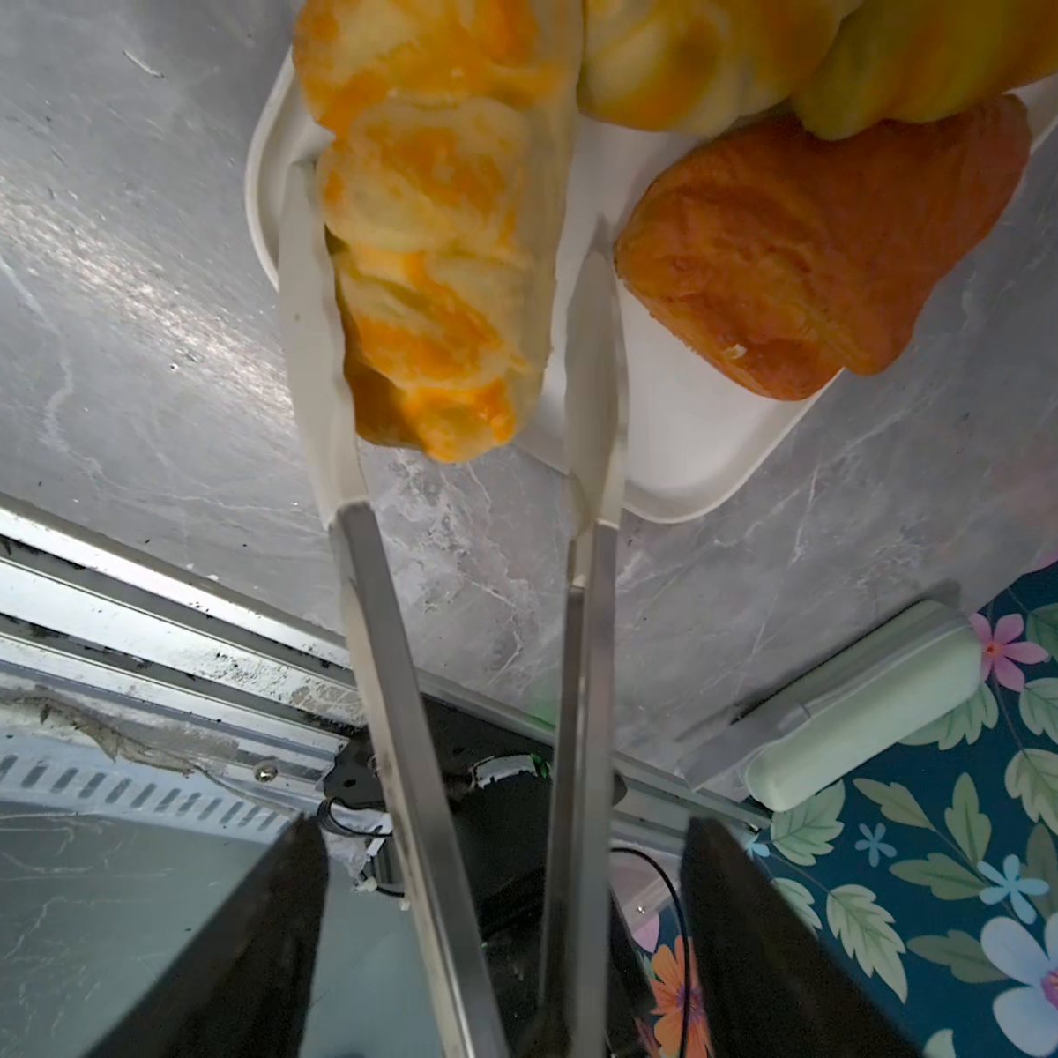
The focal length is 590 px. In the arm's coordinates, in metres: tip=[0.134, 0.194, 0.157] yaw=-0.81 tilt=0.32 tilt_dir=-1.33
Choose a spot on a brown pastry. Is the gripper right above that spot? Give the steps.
Brown pastry: pixel (788, 244)
Spot straight below the gripper: (378, 414)
Gap right in the image ≈ 0.122 m
Gap up in the image ≈ 0.053 m
Image right, in the arm's axes = (cos(yaw), sin(yaw)) = (cos(-0.81), sin(-0.81)) = (0.689, -0.724)
Image up, in the arm's axes = (-sin(yaw), cos(yaw)) = (0.724, 0.689)
Move = gap right × image right + gap up × image up = 0.122 × (0.689, -0.724) + 0.053 × (0.724, 0.689) = (0.122, -0.052) m
Goal = tip + move = (0.134, 0.194) + (0.122, -0.052) = (0.256, 0.142) m
Distance to move = √(0.122² + (-0.052)²) = 0.133 m
Lined up (within 0.02 m)? 0.133 ≥ 0.02, so no
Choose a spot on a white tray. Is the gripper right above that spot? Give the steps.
White tray: pixel (705, 431)
Spot straight below the gripper: (378, 414)
Gap right in the image ≈ 0.137 m
Gap up in the image ≈ -0.028 m
Image right, in the arm's axes = (cos(yaw), sin(yaw)) = (cos(-0.81), sin(-0.81)) = (0.689, -0.724)
Image up, in the arm's axes = (-sin(yaw), cos(yaw)) = (0.724, 0.689)
Move = gap right × image right + gap up × image up = 0.137 × (0.689, -0.724) + (-0.028) × (0.724, 0.689) = (0.074, -0.118) m
Goal = tip + move = (0.134, 0.194) + (0.074, -0.118) = (0.208, 0.076) m
Distance to move = √(0.074² + (-0.118)²) = 0.139 m
Lined up (within 0.02 m)? 0.139 ≥ 0.02, so no
